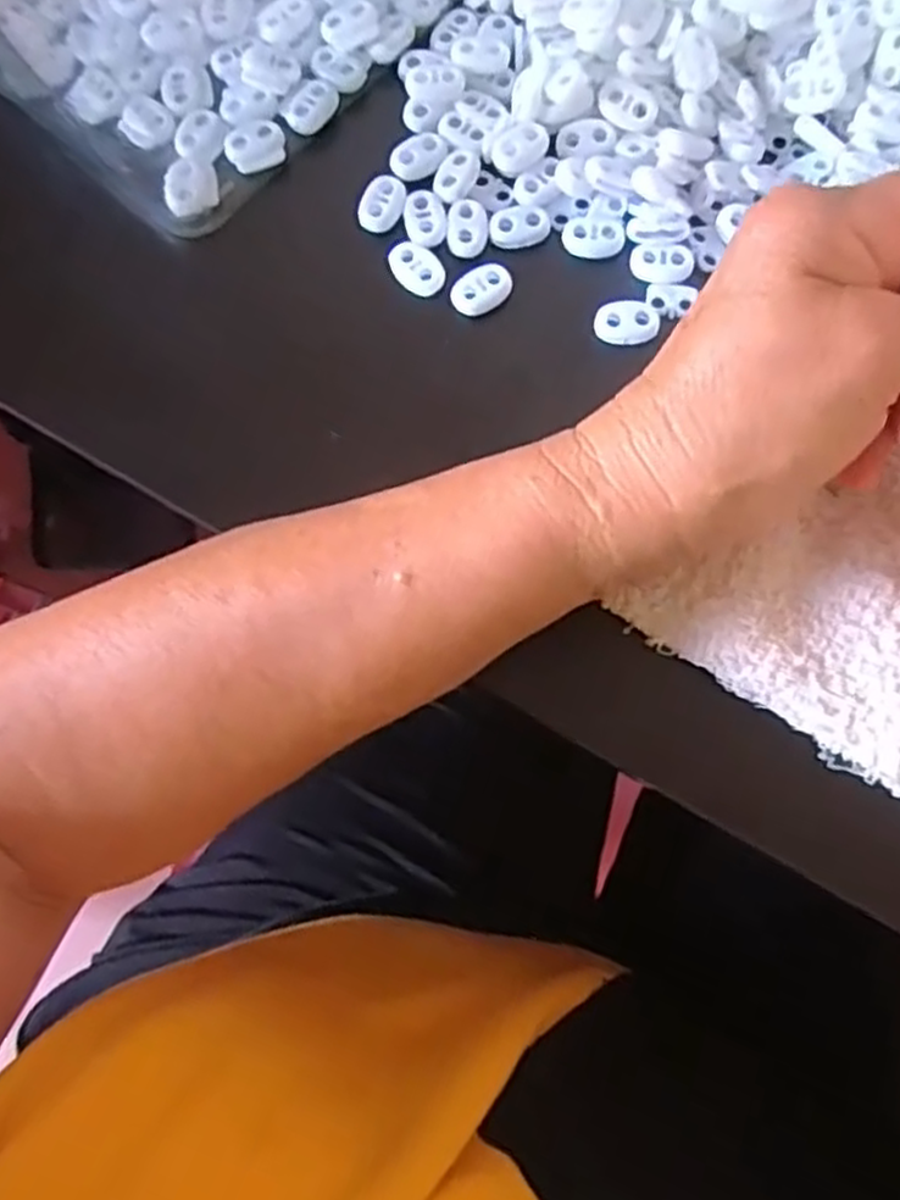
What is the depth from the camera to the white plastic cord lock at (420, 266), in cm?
31.9
